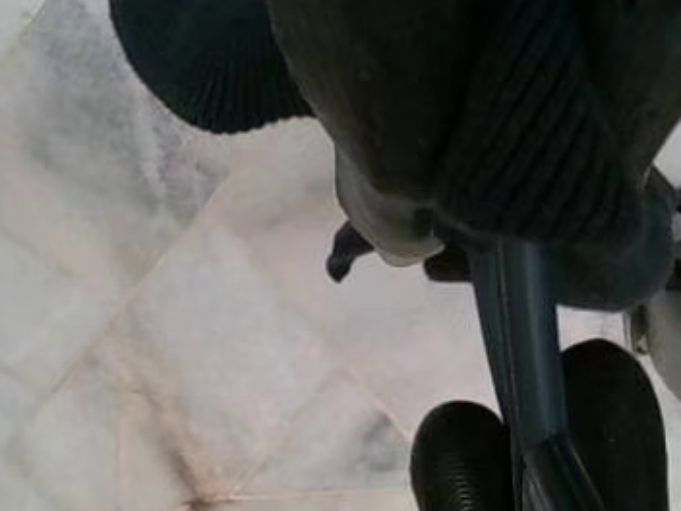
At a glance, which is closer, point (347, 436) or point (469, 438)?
point (469, 438)

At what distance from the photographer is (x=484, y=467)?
4.36 inches

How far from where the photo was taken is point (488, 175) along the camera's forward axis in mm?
66

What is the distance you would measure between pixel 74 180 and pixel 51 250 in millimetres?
83

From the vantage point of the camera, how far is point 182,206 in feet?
2.733

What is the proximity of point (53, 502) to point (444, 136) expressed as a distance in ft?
3.255

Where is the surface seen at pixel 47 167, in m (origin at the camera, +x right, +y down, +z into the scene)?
(-0.304, -0.090, 0.847)

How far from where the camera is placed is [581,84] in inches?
2.43

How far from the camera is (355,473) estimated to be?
0.877m

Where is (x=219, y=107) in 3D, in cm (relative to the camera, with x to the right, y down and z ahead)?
(-1.9, -2.3, 12.8)

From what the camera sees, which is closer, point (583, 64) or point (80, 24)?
point (583, 64)

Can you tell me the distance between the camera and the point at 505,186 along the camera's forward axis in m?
0.066

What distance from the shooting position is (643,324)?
44.9cm

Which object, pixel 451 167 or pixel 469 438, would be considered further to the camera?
pixel 469 438

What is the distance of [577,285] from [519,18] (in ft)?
0.168

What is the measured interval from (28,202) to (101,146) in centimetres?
10.5

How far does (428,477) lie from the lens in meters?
0.113
